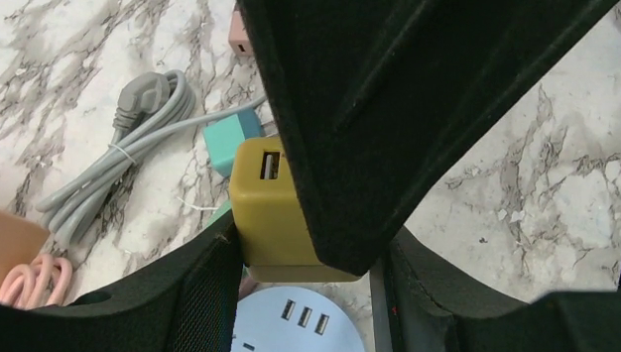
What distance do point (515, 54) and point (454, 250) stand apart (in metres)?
0.26

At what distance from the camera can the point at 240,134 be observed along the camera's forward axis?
341 millimetres

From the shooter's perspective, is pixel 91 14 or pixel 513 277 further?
pixel 91 14

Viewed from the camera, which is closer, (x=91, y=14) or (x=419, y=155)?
(x=419, y=155)

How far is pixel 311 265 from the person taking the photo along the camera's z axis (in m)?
0.13

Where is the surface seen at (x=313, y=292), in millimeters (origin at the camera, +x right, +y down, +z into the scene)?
(3, 76, 286)

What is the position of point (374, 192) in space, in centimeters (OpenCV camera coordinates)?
(1.3, 0.3, 8.7)

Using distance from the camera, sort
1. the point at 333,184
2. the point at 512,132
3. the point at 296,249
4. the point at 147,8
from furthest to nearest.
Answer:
1. the point at 147,8
2. the point at 512,132
3. the point at 296,249
4. the point at 333,184

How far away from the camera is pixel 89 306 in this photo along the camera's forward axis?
0.07 meters

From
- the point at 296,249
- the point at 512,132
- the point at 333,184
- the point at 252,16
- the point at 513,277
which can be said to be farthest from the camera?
the point at 512,132

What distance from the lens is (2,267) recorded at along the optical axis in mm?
336

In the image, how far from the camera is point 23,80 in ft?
1.43

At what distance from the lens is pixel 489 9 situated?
0.07 metres

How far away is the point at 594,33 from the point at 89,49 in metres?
0.47

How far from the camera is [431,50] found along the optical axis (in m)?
0.07

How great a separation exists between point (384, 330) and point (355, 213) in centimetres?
4.0

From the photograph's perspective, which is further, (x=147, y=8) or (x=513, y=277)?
(x=147, y=8)

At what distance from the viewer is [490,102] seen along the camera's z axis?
0.08 m

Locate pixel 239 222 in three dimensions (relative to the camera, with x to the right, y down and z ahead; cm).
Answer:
(-2.0, 1.3, 12.4)

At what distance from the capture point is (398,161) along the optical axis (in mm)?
84

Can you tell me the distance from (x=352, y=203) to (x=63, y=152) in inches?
15.18

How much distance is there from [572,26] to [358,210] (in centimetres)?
5.0

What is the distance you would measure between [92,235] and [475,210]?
30.6 cm
